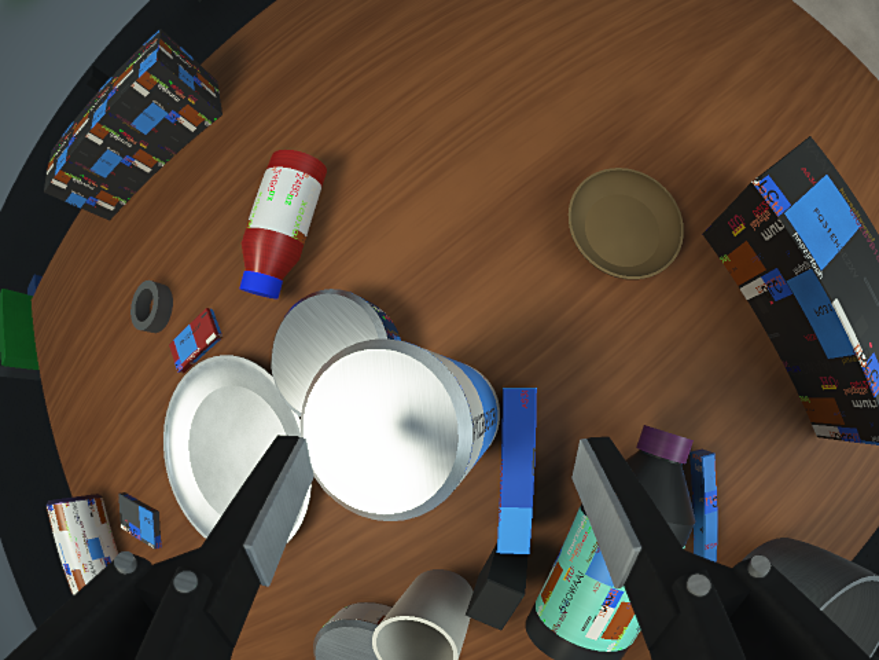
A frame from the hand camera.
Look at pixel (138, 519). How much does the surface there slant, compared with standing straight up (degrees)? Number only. 90
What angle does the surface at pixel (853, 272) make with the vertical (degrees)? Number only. 90
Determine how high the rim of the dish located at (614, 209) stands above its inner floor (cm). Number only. 1.5
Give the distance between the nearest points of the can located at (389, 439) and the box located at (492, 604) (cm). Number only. 5.7
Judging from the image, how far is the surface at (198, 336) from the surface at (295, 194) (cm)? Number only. 14.7
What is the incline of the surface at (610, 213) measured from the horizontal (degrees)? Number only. 0
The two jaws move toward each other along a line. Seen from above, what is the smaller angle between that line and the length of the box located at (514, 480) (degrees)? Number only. 89
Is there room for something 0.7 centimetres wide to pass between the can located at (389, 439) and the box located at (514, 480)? No.
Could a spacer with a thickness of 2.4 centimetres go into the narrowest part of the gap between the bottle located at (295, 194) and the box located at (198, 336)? Yes.
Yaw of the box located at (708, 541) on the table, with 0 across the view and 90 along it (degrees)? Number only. 82
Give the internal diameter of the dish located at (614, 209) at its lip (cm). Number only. 7.3
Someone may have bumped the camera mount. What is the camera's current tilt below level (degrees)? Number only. 74
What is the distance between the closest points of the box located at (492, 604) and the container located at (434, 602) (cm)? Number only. 0.9
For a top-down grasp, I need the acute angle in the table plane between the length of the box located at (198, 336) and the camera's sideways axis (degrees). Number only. 32
